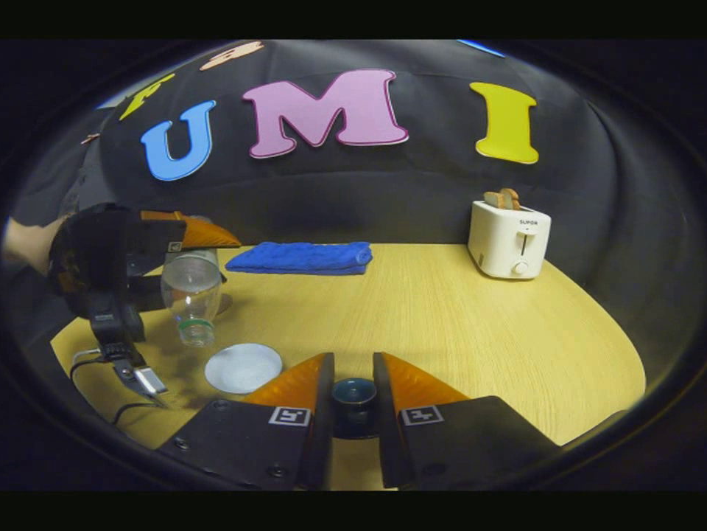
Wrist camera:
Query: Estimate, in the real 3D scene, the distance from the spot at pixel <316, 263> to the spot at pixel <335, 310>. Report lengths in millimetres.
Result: ~170 mm
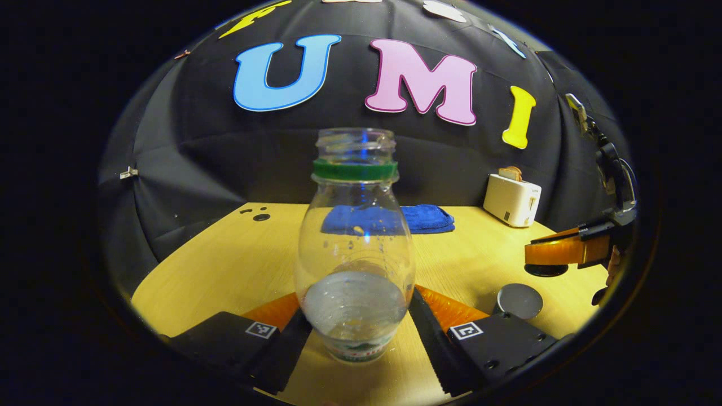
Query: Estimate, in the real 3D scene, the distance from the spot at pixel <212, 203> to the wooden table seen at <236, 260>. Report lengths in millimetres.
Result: ~386 mm
